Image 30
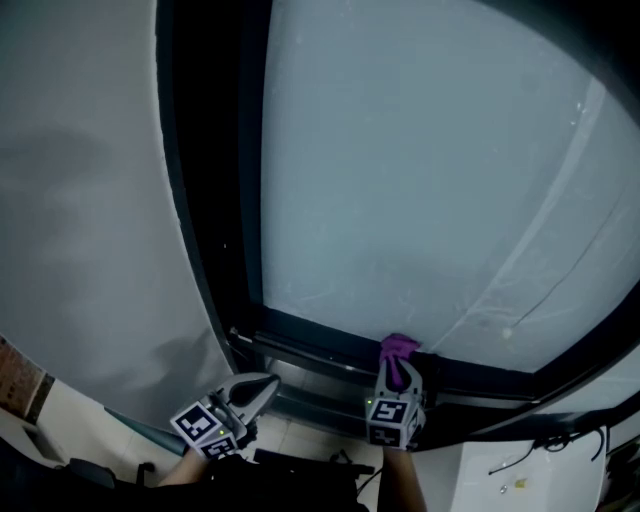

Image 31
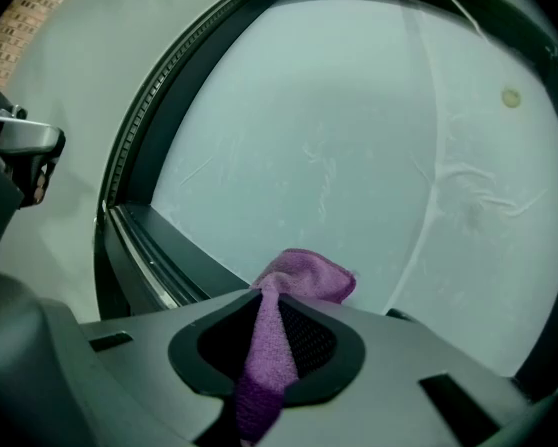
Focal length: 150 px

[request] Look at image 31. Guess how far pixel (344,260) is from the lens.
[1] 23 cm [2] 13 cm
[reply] 2
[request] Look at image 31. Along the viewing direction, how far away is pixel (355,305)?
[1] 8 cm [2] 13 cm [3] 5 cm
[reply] 2
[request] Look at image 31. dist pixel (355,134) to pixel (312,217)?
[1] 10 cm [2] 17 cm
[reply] 1
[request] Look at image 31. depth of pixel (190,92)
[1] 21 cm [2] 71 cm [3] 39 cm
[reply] 1
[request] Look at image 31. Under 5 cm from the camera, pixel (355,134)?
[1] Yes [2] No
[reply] 2
